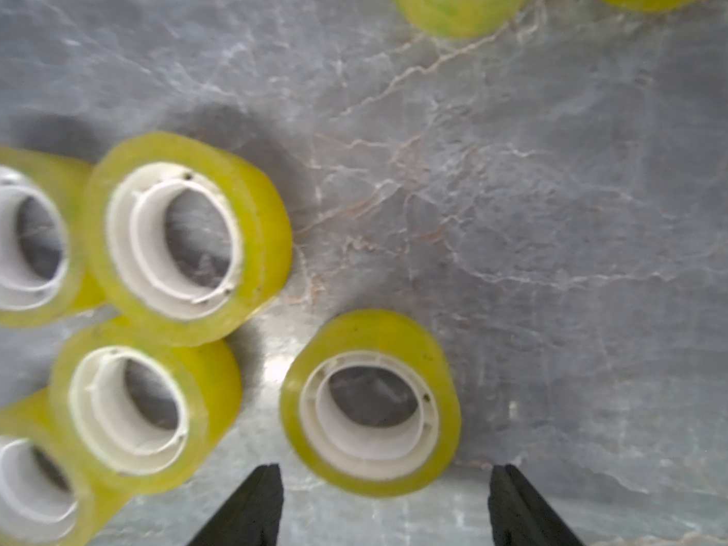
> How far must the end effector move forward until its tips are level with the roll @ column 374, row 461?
7mm
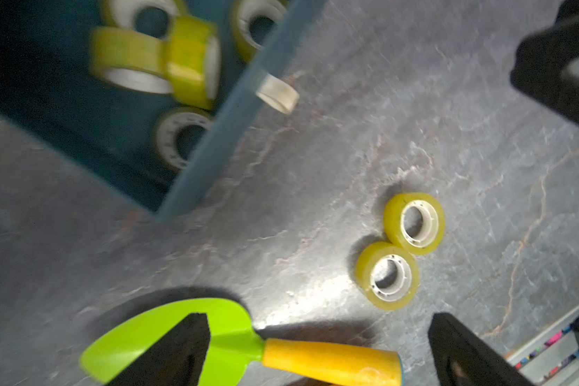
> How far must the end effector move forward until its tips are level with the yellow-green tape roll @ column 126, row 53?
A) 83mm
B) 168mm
A
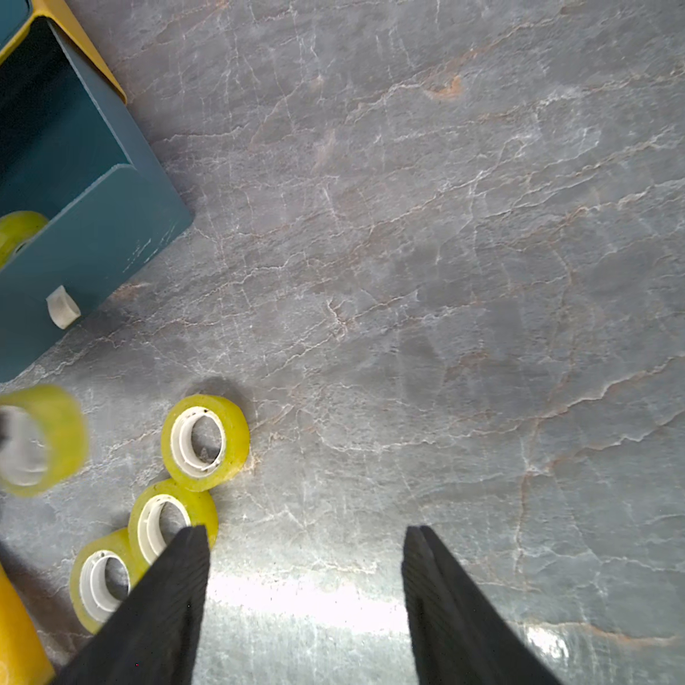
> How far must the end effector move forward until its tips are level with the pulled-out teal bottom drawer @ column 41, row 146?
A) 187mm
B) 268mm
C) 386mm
B
